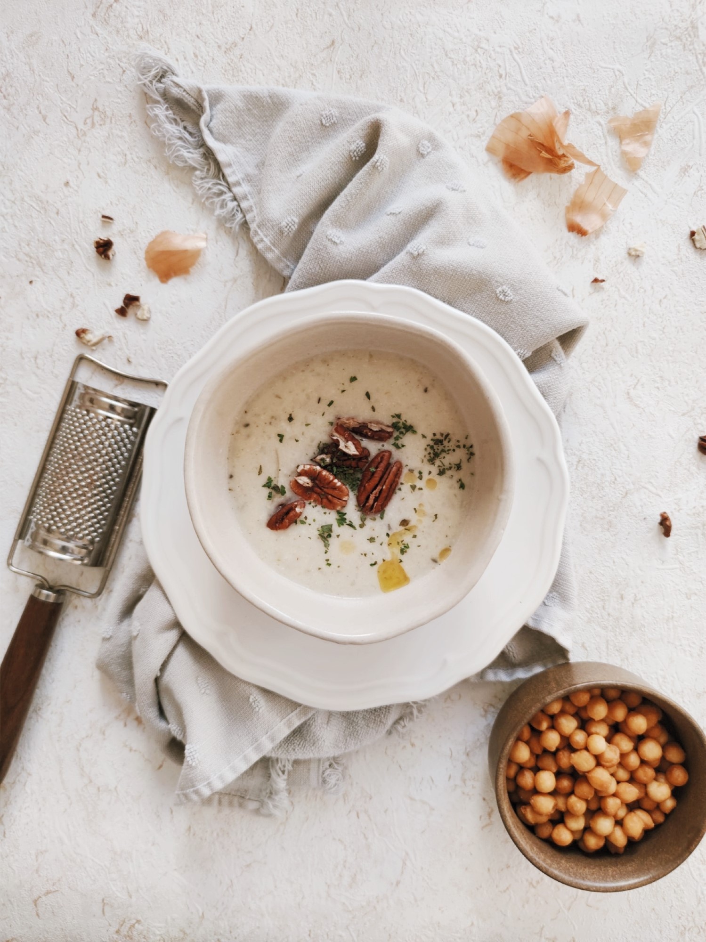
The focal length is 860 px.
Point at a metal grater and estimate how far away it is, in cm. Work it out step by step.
Pixel: (85, 476)
Endpoints: (55, 588), (116, 371)
Span in pixels = √((116 − 55)² + (588 − 371)²) = 225 px
Physical span ≈ 12.0 cm
Distance = focal length × physical span ÷ span in pixels = 860 × 12.0 ÷ 225 = 45.9 cm
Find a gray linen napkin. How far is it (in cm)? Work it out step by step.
Pixel: (329, 232)
Endpoints: (262, 809), (369, 102)
Span in pixels = √((369 − 262)² + (809 − 102)²) = 715 px
Physical span ≈ 37.7 cm
Distance = focal length × physical span ÷ span in pixels = 860 × 37.7 ÷ 715 = 45.3 cm
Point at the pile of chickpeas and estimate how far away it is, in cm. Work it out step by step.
Pixel: (594, 769)
Endpoints: (509, 794), (681, 747)
Span in pixels = √((681 − 509)² + (794 − 747)²) = 178 px
Physical span ≈ 9.3 cm
Distance = focal length × physical span ÷ span in pixels = 860 × 9.3 ÷ 178 = 44.9 cm
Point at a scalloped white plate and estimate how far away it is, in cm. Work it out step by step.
Pixel: (409, 650)
Endpoints: (156, 567), (567, 484)
Span in pixels = √((567 − 156)² + (567 − 484)²) = 419 px
Physical span ≈ 20.6 cm
Distance = focal length × physical span ÷ span in pixels = 860 × 20.6 ÷ 419 = 42.3 cm
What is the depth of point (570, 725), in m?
0.44
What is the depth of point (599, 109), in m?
0.48
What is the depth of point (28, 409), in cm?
48.4
